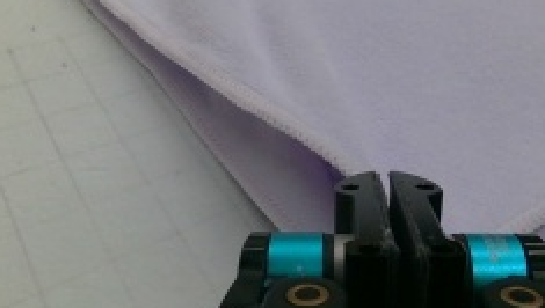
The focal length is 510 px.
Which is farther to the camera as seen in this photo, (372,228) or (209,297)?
(209,297)

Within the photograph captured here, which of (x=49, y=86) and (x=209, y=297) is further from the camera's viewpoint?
(x=49, y=86)

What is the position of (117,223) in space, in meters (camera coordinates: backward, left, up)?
(-0.159, 0.047, -0.022)

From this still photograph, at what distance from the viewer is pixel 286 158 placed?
17.8 centimetres

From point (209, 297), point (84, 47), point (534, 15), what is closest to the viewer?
point (209, 297)

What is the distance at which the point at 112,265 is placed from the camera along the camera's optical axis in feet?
0.485

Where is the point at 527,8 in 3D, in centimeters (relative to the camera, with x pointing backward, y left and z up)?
(-26.8, -14.1, 8.1)

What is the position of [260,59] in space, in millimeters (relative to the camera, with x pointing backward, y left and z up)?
(-215, 4, 39)

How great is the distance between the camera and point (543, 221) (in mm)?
161

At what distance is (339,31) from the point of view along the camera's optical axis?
0.787 feet

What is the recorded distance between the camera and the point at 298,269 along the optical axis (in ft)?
0.271

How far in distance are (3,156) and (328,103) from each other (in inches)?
4.48

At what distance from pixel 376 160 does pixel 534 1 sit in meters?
0.171

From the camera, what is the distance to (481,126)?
0.652ft

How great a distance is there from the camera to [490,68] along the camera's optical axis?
8.94 inches

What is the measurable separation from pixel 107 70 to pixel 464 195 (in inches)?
5.85

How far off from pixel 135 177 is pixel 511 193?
0.431 ft

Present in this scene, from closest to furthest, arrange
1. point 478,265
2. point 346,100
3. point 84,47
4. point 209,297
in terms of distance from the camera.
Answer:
point 478,265, point 209,297, point 346,100, point 84,47

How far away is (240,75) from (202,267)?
0.279 feet

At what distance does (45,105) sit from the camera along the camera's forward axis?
0.197 m

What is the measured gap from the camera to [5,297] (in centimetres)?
14.0

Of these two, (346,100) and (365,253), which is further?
(346,100)
